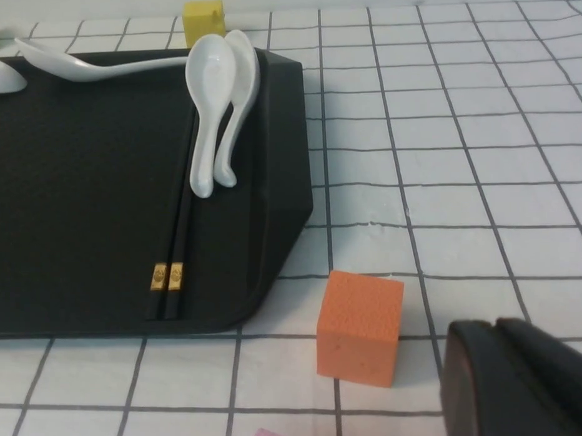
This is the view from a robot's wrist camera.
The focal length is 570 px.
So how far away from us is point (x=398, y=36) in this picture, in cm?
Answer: 52.9 cm
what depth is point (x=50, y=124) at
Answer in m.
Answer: 0.438 m
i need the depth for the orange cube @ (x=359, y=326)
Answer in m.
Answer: 0.245 m
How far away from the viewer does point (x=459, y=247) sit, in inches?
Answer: 12.9 in
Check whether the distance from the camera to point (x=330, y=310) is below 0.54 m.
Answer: Yes
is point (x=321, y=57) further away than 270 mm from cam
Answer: Yes
